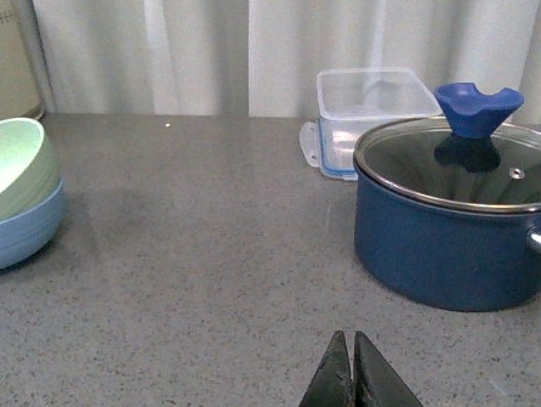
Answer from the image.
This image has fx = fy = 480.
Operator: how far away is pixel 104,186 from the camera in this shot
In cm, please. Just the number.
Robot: 53.1
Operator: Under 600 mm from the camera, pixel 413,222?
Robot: yes
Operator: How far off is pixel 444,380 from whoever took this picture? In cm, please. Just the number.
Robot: 27.3
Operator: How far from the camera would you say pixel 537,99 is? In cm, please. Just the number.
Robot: 69.4
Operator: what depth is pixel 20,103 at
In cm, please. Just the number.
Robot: 68.7
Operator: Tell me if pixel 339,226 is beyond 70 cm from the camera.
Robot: no
